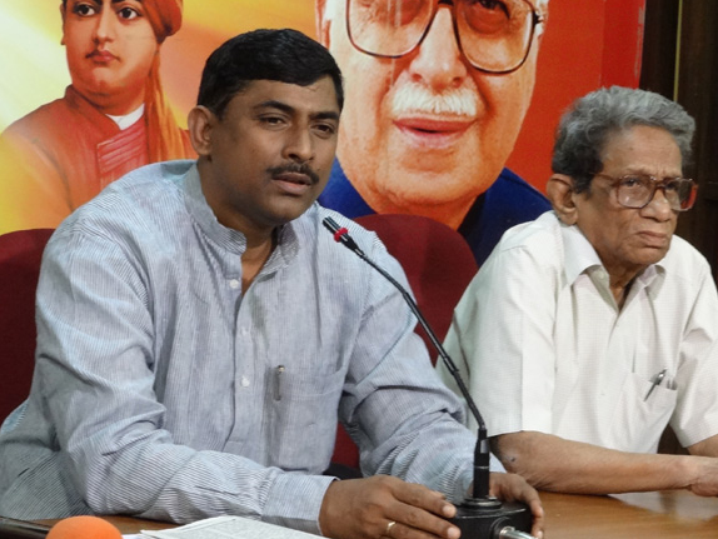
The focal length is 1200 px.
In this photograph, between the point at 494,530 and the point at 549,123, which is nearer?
the point at 494,530

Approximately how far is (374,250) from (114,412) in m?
0.64

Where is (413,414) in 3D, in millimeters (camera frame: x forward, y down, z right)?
(2035, 247, 93)

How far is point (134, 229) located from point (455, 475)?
644 millimetres

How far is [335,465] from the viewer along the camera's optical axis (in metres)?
2.27

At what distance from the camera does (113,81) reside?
2622 mm

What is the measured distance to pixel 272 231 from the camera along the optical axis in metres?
2.12

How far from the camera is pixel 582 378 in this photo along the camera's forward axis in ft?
7.92

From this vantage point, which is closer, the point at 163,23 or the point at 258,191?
the point at 258,191

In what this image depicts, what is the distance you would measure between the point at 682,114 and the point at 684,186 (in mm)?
152

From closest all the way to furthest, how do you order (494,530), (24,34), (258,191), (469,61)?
(494,530) < (258,191) < (24,34) < (469,61)

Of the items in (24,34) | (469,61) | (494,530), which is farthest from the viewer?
(469,61)

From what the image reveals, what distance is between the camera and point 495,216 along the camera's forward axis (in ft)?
10.4

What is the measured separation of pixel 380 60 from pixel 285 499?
1.62 m

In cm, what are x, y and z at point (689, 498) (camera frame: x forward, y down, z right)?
(201, 39, 56)

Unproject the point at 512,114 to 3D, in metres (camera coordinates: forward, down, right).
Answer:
(3.17, -0.41, 0.41)

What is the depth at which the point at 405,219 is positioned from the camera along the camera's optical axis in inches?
107

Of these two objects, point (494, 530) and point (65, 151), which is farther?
point (65, 151)

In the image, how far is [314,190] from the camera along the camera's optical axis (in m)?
2.01

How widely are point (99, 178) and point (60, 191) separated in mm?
95

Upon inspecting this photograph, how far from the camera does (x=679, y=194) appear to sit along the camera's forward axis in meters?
2.44

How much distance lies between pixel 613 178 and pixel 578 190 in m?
0.09

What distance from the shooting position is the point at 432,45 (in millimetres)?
3026
